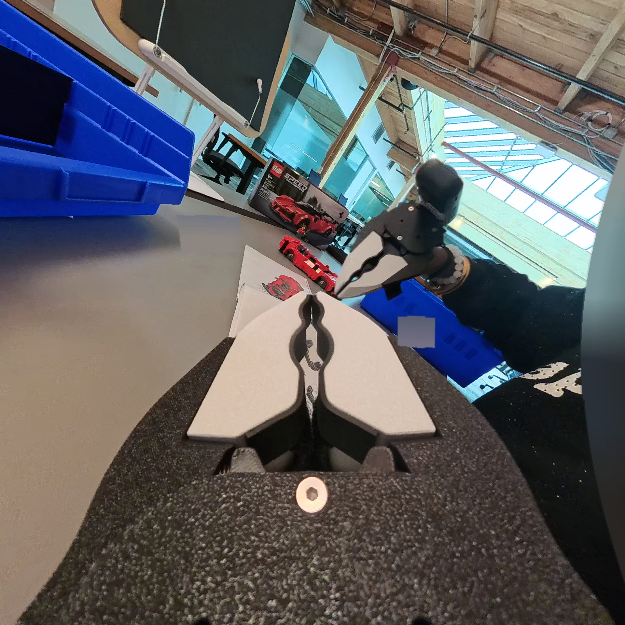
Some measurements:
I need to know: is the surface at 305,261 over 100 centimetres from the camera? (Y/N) N
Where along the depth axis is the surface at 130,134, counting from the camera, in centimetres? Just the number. 28.8
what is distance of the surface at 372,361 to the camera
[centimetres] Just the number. 8.5
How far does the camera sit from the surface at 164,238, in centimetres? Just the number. 30.3
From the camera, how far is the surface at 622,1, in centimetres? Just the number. 228.5
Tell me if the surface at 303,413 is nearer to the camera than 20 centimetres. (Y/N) Y
